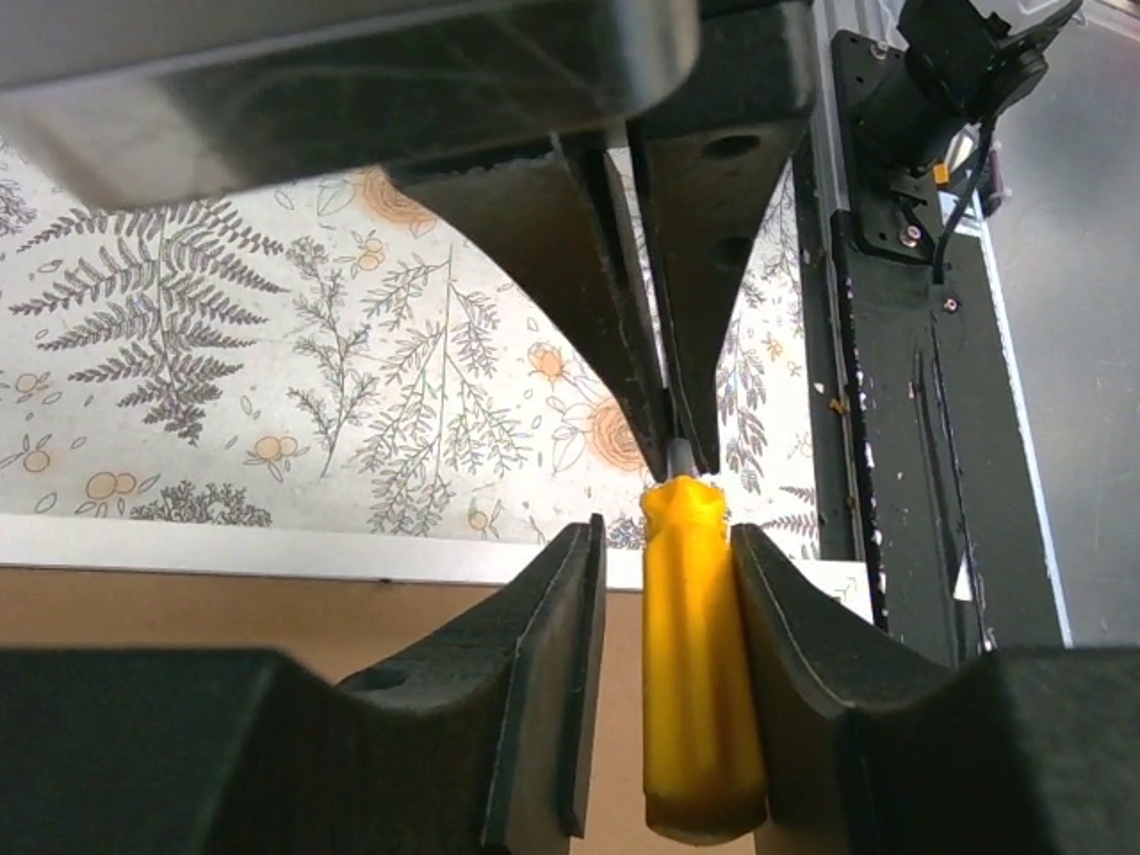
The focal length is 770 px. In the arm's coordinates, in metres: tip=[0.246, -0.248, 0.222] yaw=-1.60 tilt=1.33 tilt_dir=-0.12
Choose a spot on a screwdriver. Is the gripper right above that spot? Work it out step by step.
Screwdriver: pixel (704, 761)
Where the gripper would land: (667, 532)
Gap right in the image ≈ -0.008 m (measured parallel to the ground, though from here the point appears right of the landing spot)
Gap up in the image ≈ -0.042 m
Image right, in the arm's axes = (cos(yaw), sin(yaw)) = (cos(-1.60), sin(-1.60)) = (-0.029, -1.000)
Image up, in the arm's axes = (-sin(yaw), cos(yaw)) = (1.000, -0.029)
Move = gap right * image right + gap up * image up = -0.008 * (-0.029, -1.000) + (-0.042) * (1.000, -0.029) = (-0.042, 0.009) m
Target = tip + move = (0.246, -0.248) + (-0.042, 0.009) = (0.204, -0.239) m
Length of the move = sqrt((-0.042)^2 + 0.009^2) = 0.043 m
Lined up (within 0.02 m)? 0.043 >= 0.02, so no
